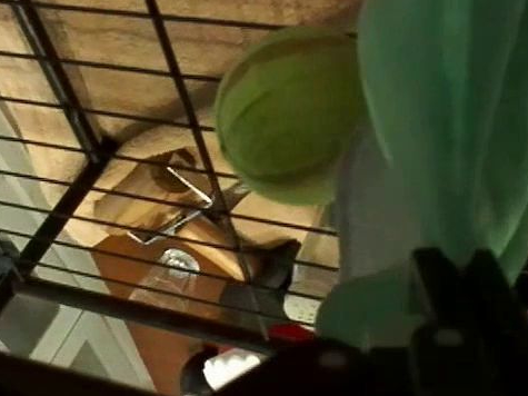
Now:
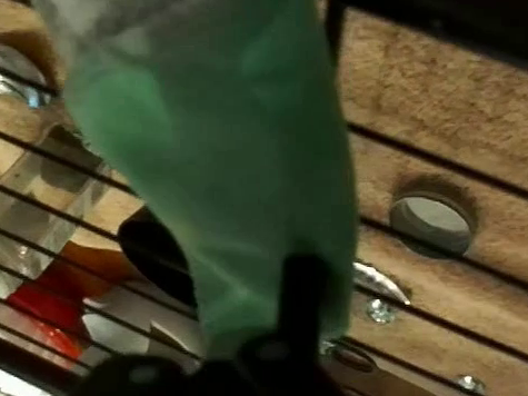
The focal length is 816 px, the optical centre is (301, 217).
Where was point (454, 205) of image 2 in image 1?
out of view
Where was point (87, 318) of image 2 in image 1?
hidden
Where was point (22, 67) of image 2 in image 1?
hidden
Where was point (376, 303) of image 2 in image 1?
out of view
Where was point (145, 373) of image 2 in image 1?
on the gripper
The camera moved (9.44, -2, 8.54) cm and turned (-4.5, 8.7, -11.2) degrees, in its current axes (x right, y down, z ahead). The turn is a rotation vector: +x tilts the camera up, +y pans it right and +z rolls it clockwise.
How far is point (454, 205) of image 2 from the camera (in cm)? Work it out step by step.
In image 1: out of view, so can't triangulate
Depth: about 37.9 cm
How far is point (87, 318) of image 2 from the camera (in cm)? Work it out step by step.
In image 1: hidden, so can't triangulate
Depth: about 60.2 cm
